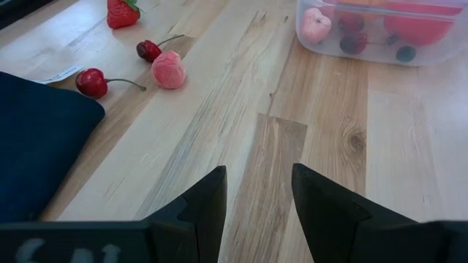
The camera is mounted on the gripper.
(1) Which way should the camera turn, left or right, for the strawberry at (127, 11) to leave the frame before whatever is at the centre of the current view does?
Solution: right
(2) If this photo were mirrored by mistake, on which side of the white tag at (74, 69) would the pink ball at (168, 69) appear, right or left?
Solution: left
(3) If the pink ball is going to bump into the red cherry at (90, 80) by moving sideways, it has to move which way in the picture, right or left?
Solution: left
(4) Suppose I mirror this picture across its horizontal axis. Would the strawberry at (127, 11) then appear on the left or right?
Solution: left
